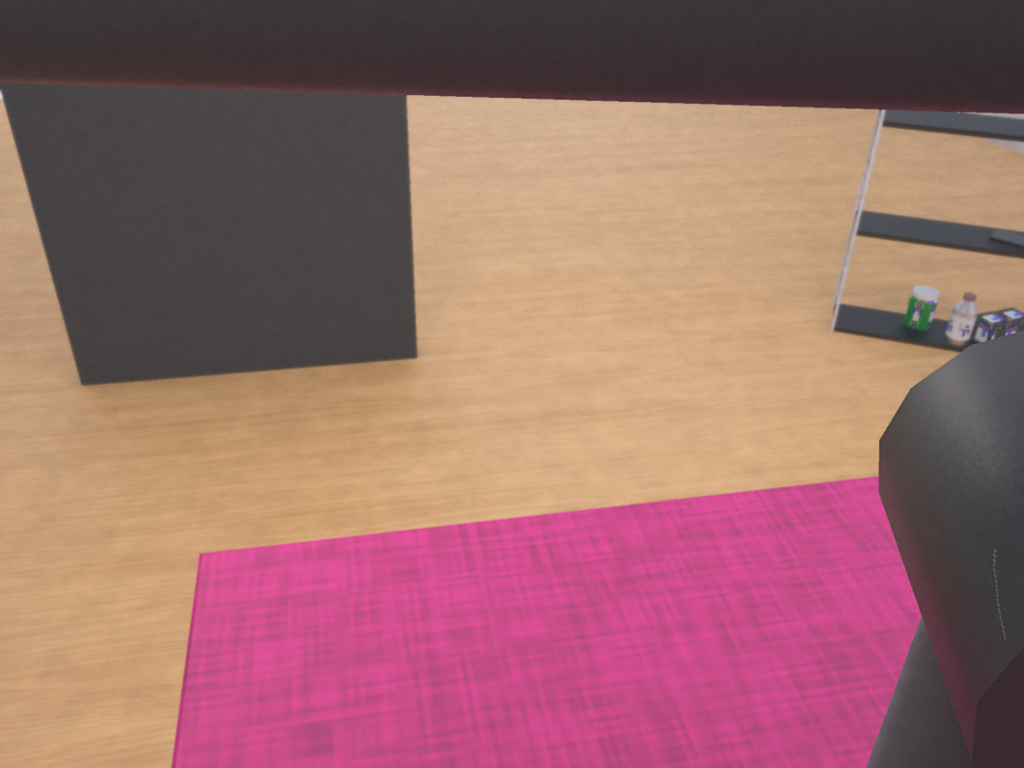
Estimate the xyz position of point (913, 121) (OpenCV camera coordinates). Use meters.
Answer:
(0.939, -0.614, 2.142)

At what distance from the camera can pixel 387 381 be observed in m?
2.186

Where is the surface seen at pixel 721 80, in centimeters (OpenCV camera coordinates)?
(3.1, -4.5, 13.5)

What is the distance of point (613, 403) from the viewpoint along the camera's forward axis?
6.972 feet

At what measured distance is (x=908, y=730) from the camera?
0.160 metres

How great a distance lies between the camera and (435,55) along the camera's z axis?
0.149 metres

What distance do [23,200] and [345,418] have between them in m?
1.807

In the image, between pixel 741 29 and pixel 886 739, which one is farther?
pixel 886 739

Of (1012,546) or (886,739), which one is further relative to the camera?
(886,739)

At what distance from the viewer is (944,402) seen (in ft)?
0.496

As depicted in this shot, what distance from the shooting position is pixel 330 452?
194.4 cm

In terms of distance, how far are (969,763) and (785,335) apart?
2.368 metres

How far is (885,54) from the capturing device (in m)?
0.122

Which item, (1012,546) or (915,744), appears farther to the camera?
(915,744)

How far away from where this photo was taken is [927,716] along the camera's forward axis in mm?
154

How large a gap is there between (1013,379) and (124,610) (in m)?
1.639

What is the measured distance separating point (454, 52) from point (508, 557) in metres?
0.270

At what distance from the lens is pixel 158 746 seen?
1335 millimetres

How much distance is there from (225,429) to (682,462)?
0.993 meters

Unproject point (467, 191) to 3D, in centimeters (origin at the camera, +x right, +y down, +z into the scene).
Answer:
(-15.9, -68.6, 326.6)

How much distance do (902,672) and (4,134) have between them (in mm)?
4262
